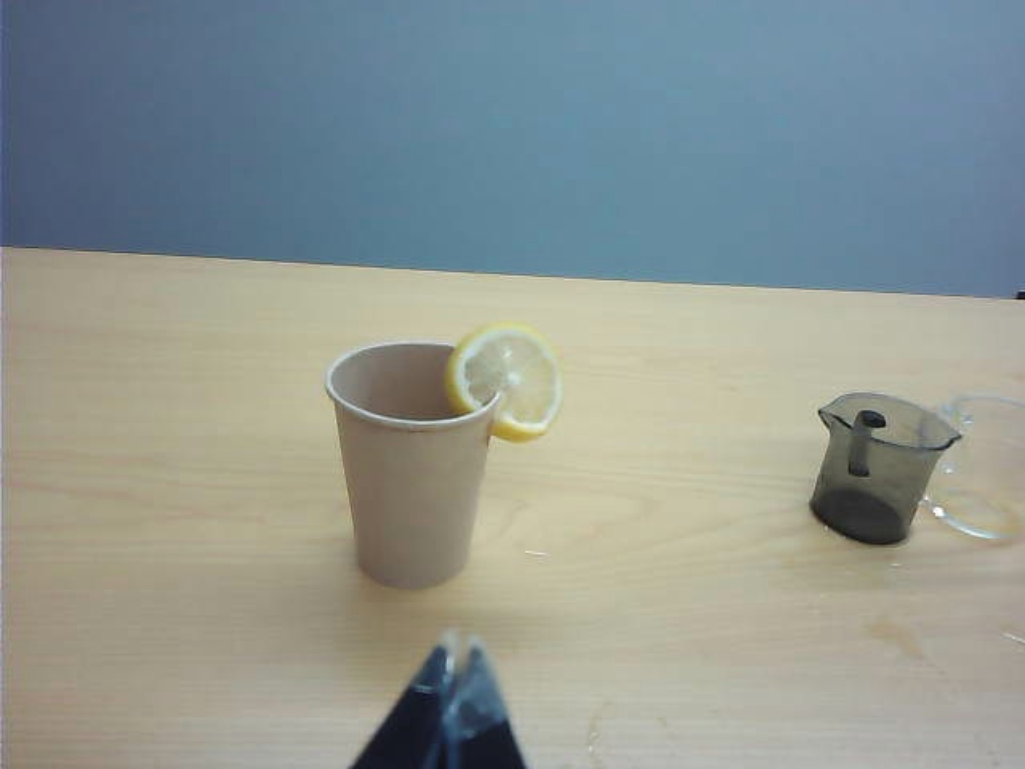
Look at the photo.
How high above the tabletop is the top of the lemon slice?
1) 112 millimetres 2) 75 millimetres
1)

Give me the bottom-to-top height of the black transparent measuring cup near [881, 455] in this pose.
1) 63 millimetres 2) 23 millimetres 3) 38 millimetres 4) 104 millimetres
1)

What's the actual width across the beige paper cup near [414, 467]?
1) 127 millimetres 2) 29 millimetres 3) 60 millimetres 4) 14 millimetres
3)

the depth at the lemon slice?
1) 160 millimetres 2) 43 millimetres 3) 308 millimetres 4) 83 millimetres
3)

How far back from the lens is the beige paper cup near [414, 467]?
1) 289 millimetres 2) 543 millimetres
1)

